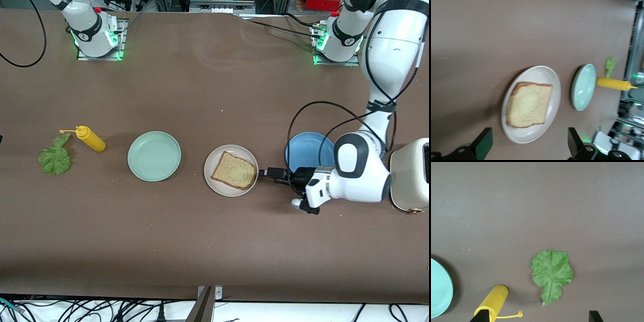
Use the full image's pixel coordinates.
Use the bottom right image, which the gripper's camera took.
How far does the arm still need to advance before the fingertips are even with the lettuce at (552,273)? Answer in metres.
0.322 metres.
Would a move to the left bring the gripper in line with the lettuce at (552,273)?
No.
